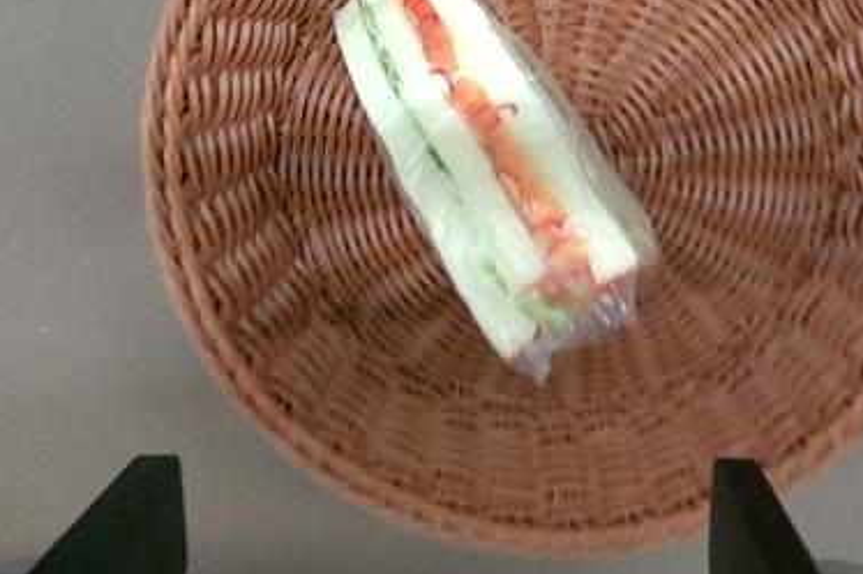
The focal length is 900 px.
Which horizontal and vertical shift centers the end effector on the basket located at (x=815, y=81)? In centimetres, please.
12.5 to the right / 6.1 up
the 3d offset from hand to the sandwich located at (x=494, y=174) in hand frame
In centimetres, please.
0.5 to the right / 4.0 up / 9.8 forward
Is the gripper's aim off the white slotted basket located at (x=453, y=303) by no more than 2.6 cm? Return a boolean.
Not found.
